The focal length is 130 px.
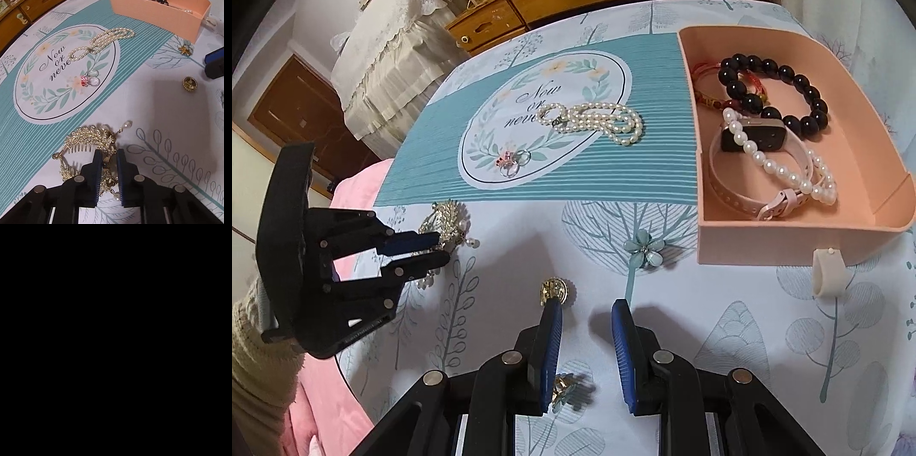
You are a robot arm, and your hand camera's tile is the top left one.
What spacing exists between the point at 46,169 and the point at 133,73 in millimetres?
160

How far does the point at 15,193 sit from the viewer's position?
0.436 ft

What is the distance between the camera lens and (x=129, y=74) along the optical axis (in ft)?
0.52

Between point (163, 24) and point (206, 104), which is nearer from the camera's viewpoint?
point (206, 104)

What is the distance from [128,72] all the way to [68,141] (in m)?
0.11

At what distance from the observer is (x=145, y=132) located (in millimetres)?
132

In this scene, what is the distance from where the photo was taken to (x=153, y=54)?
163mm

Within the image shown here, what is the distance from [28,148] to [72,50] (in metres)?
0.16

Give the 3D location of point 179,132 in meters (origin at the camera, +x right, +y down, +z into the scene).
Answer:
(0.070, 0.021, 0.125)

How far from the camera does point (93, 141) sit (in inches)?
5.33

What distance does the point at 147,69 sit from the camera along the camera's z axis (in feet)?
0.52

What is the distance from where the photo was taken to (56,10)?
11.50 inches

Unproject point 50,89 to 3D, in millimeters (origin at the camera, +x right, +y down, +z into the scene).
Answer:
(-88, -33, 176)

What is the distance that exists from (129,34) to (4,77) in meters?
0.28

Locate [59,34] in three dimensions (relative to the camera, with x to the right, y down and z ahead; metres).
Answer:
(-0.109, -0.163, 0.227)

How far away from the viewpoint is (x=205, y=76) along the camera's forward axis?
13.9cm

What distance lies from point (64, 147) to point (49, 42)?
21.3 cm

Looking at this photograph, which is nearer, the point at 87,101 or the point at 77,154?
the point at 77,154

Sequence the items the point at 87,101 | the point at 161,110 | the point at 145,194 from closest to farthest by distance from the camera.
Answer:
the point at 145,194, the point at 161,110, the point at 87,101

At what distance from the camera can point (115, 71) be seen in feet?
0.54

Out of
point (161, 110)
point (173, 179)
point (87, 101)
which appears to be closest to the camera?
point (173, 179)

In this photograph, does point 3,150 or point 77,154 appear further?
point 3,150

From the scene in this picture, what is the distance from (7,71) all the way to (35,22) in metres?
0.62
